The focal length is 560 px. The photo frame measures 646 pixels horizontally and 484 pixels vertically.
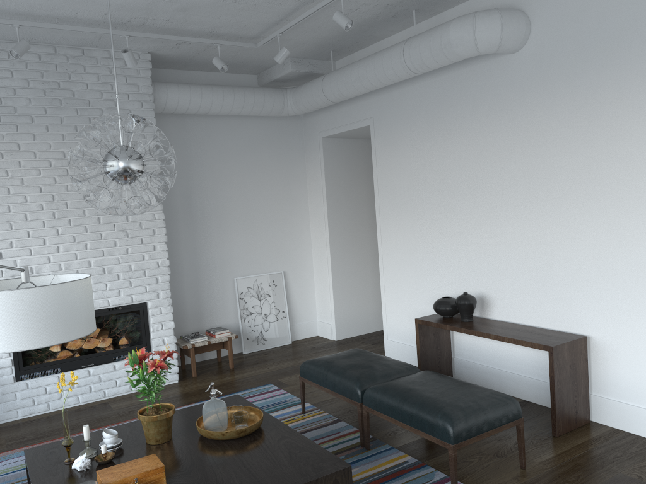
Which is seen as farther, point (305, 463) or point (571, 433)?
point (571, 433)

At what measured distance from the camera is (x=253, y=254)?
660cm

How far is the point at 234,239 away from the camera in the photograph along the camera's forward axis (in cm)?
647

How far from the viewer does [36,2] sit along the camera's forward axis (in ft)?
12.9

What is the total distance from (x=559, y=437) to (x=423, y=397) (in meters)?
1.11

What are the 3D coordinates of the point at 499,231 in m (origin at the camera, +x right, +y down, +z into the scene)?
(1.42, -0.08, 4.50)

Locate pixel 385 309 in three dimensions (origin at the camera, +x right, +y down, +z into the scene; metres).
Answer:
(0.66, 0.71, 5.88)

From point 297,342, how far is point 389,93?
124 inches

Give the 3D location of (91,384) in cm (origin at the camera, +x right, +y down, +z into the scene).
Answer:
(-212, 131, 513)

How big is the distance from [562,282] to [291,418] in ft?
7.50

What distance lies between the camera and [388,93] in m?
5.49

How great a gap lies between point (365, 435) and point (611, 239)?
6.85ft

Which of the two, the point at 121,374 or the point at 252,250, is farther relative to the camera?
the point at 252,250

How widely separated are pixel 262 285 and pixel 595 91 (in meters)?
4.15

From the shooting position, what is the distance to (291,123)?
684 centimetres

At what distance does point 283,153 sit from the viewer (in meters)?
6.79

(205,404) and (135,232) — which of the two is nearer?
(205,404)

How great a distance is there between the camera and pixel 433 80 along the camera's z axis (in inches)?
195

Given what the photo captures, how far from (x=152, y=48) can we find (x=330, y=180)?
2477 millimetres

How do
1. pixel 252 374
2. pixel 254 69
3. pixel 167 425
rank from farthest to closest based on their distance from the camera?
pixel 254 69, pixel 252 374, pixel 167 425

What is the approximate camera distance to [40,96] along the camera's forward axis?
15.9 feet

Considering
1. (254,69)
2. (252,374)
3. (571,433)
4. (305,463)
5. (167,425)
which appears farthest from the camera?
(254,69)

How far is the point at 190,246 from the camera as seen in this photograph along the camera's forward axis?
619 cm
